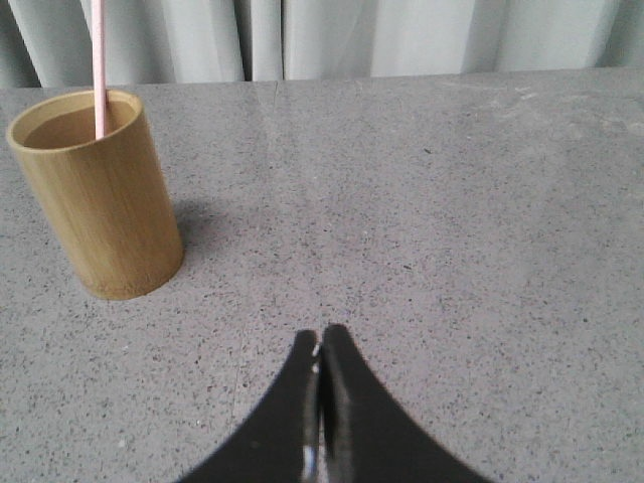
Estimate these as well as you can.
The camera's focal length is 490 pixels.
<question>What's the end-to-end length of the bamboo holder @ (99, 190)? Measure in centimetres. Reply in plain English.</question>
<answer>close to 14.7 centimetres</answer>
